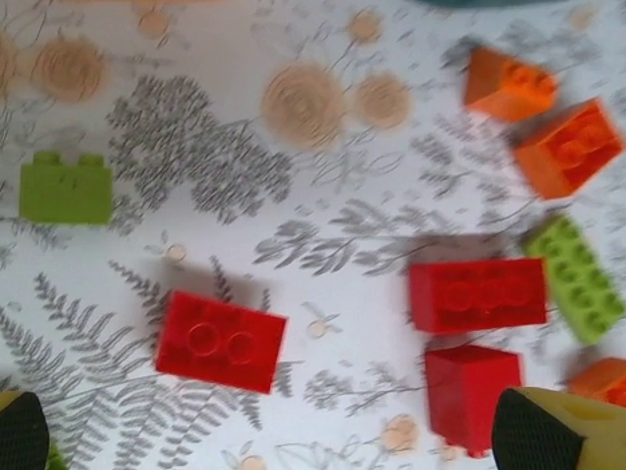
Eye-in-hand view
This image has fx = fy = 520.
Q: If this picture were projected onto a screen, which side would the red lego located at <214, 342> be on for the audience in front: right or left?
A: Left.
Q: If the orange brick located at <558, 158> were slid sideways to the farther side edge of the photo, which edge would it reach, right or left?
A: Left.
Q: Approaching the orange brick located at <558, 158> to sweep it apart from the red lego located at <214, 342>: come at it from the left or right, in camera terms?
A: Left.
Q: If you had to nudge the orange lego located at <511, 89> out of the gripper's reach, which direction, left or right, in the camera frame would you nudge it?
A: Right.
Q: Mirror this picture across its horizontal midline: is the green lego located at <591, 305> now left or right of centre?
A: Right.
